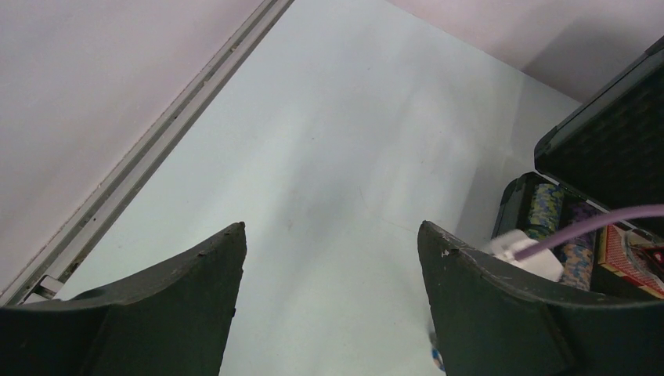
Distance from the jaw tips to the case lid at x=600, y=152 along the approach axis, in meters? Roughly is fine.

0.21

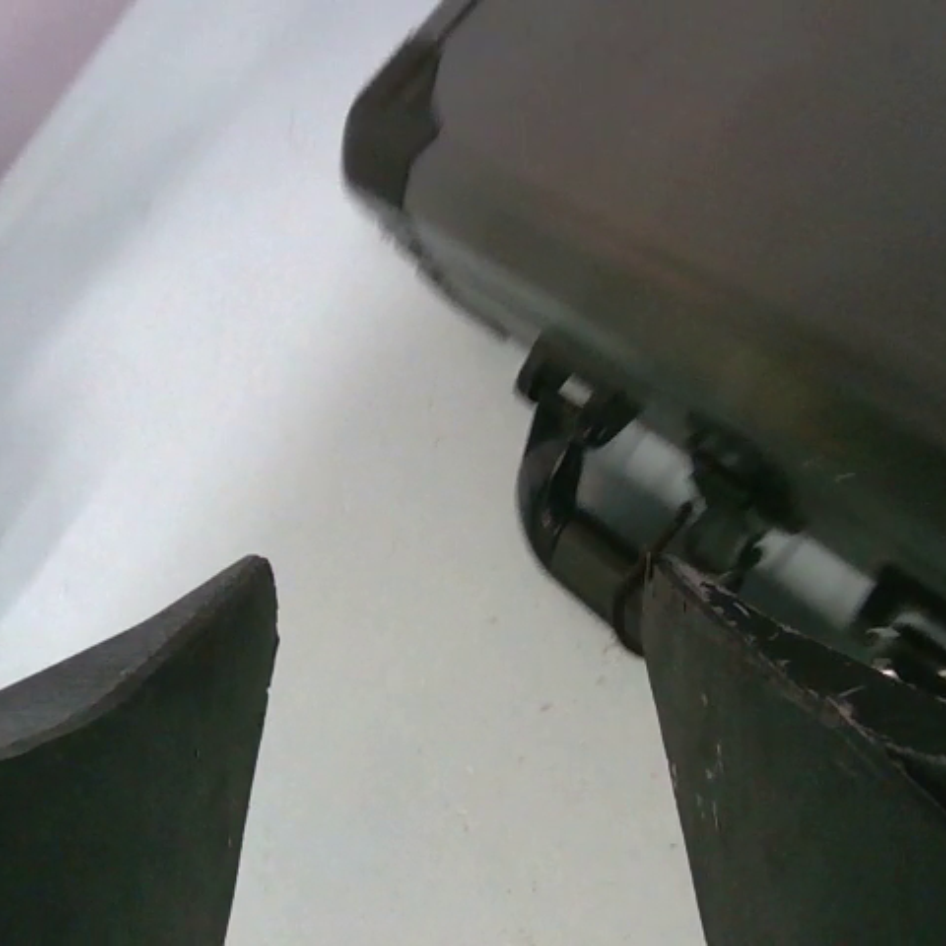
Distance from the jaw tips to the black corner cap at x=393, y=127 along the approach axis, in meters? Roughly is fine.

0.16

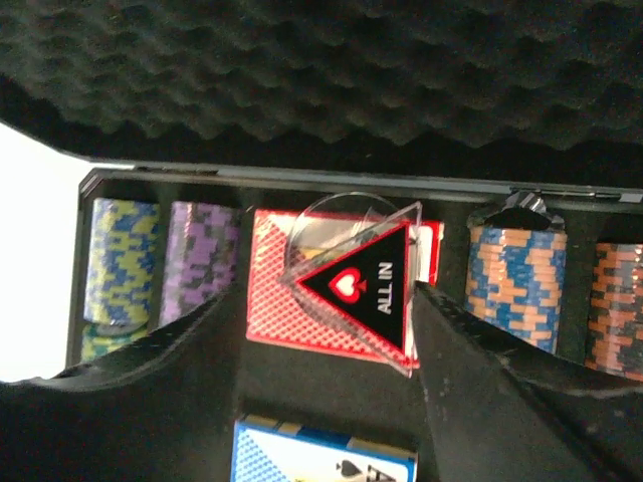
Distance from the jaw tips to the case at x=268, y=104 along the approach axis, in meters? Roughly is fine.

0.08

